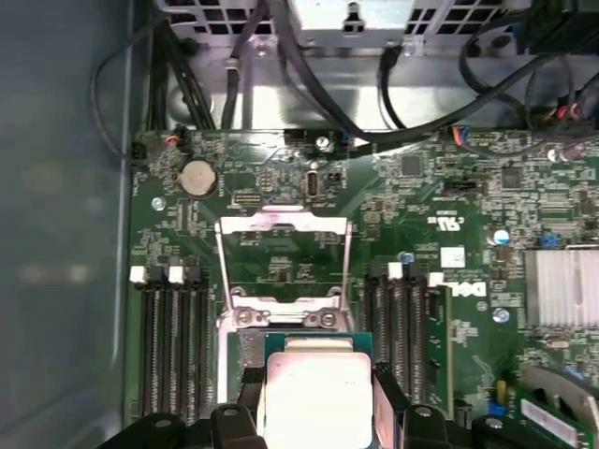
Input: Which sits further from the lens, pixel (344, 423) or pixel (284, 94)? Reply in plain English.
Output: Pixel (284, 94) is the more distant one.
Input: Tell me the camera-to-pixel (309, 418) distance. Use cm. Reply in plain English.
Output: Roughly 14.7 cm from the viewpoint.
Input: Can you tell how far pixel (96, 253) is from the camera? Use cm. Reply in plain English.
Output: 18.5 cm or so.
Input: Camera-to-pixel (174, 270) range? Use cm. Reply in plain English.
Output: Maybe 19.3 cm.
